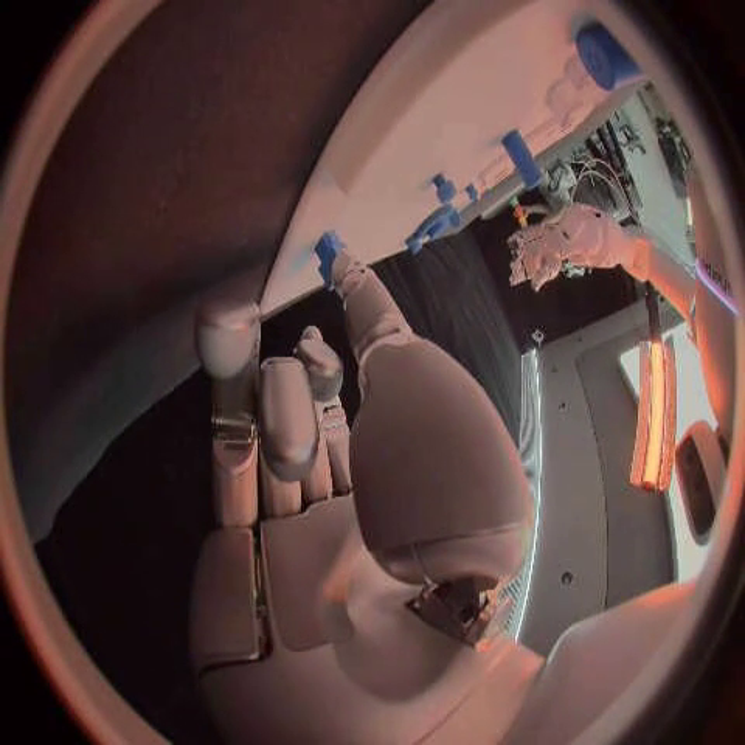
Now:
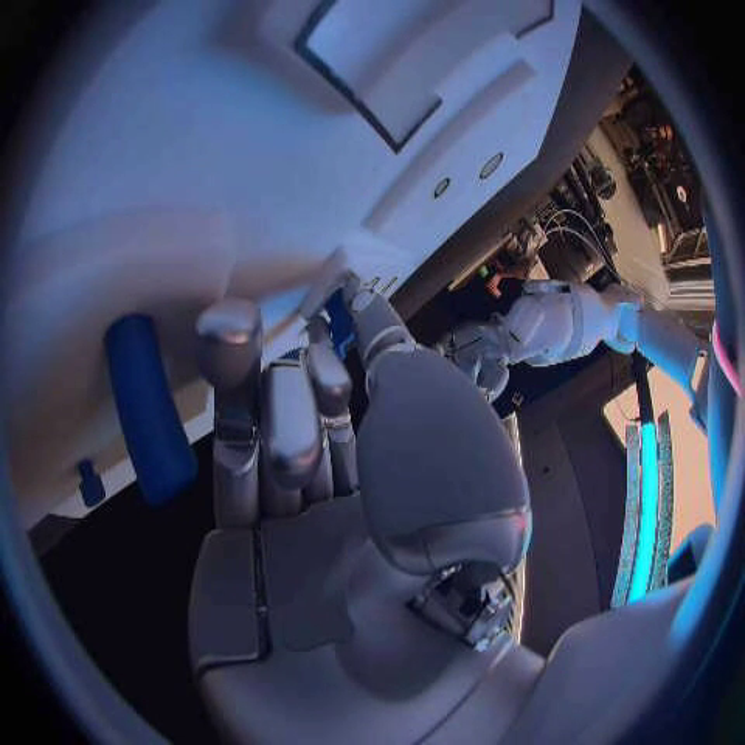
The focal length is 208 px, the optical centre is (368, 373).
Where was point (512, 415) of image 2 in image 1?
[533, 351]
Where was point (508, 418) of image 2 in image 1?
[528, 354]
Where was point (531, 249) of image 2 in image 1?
[562, 187]
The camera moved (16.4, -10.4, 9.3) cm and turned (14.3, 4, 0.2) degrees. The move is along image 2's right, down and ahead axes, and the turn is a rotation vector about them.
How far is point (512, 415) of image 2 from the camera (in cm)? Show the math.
Match in image 1: (533, 351)
Lens distortion: too large to triangulate
Depth by eye ≈ 250.5 cm
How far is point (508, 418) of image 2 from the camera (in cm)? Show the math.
Match in image 1: (528, 354)
Lens distortion: too large to triangulate
Depth by eye ≈ 253.8 cm
